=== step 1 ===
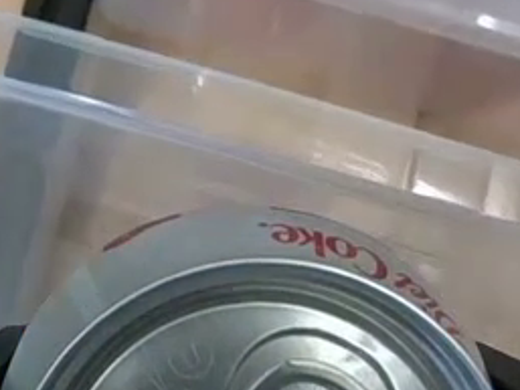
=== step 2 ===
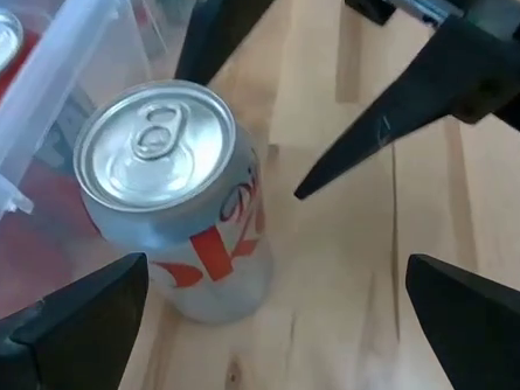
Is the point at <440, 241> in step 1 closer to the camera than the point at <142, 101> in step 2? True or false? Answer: false
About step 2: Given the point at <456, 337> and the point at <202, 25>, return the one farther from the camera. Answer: the point at <202, 25>
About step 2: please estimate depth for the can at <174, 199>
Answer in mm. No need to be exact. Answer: 104 mm
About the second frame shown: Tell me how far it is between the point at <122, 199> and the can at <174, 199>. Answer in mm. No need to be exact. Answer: 15 mm
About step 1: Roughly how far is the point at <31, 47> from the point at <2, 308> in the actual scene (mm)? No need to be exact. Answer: 98 mm
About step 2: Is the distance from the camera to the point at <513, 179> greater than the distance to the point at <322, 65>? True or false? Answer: false
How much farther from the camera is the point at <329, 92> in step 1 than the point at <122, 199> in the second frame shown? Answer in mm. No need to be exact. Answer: 149 mm
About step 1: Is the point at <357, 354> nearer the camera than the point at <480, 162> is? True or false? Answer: true
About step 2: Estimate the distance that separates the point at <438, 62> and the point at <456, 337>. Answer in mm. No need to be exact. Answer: 79 mm
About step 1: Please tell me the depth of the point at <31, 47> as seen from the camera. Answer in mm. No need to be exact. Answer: 240 mm
